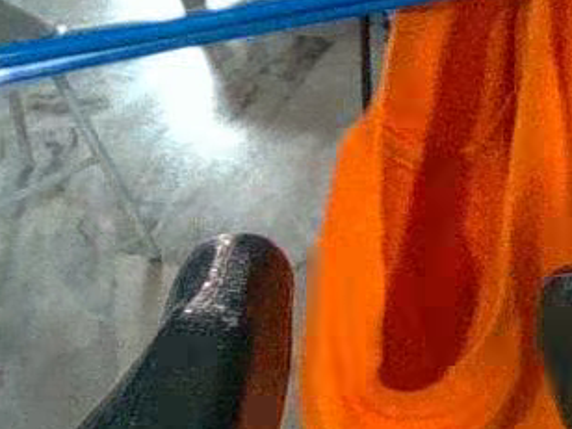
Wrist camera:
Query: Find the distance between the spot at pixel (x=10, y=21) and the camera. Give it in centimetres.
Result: 109.0
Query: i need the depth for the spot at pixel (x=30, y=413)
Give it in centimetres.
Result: 106.2
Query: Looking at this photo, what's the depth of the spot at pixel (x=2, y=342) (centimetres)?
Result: 116.8
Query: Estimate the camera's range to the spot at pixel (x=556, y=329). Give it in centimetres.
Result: 9.3
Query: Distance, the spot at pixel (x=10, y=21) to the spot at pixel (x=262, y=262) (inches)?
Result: 43.3
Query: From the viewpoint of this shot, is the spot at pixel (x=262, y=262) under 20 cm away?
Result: yes
